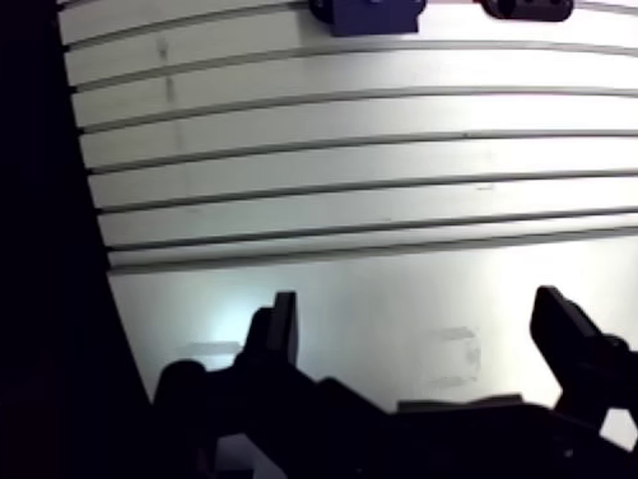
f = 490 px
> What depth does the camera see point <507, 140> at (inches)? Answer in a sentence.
The camera is separated from point <507, 140> by 19.9 inches.
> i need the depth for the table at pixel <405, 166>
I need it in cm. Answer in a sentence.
Seen from the camera, the table at pixel <405, 166> lies at a depth of 52.2 centimeters.
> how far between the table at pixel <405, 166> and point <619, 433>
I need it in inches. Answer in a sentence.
The real-world distance between the table at pixel <405, 166> and point <619, 433> is approximately 24.2 inches.
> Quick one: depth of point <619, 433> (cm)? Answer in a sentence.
Point <619, 433> is at a depth of 67.9 centimeters.
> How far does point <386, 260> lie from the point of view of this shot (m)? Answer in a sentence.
In camera coordinates, point <386, 260> has a depth of 0.557 meters.
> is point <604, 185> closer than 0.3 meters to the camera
No.
